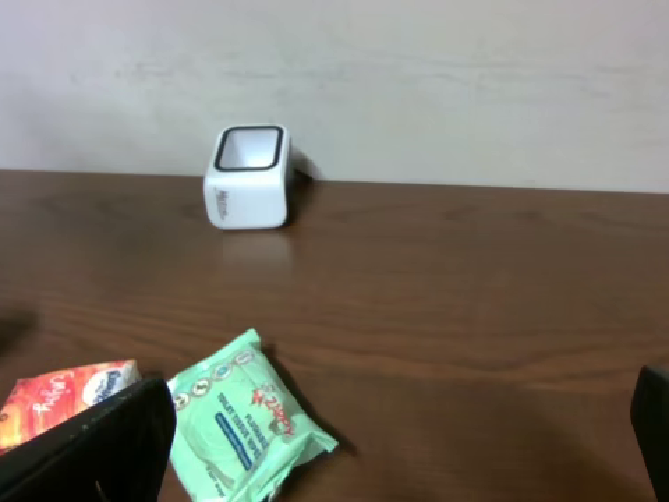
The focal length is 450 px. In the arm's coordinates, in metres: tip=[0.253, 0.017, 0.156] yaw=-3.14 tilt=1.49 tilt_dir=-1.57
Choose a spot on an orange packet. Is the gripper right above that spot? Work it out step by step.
Orange packet: pixel (56, 395)
Spot straight below the gripper: below the image
Error right in the image ~ -0.210 m
Error up in the image ~ 0.126 m
Image right, in the arm's axes = (cos(yaw), sin(yaw)) = (cos(-3.14), sin(-3.14)) = (-1.000, -0.002)
Image up, in the arm's axes = (-sin(yaw), cos(yaw)) = (0.002, -1.000)
Move = error right * image right + error up * image up = -0.210 * (-1.000, -0.002) + 0.126 * (0.002, -1.000) = (0.210, -0.126) m
Goal = tip + move = (0.253, 0.017) + (0.210, -0.126) = (0.463, -0.109) m
Length of the move = sqrt(0.210**2 + (-0.126)**2) = 0.245 m
Lined up (within 0.02 m)? 0.245 >= 0.02, so no
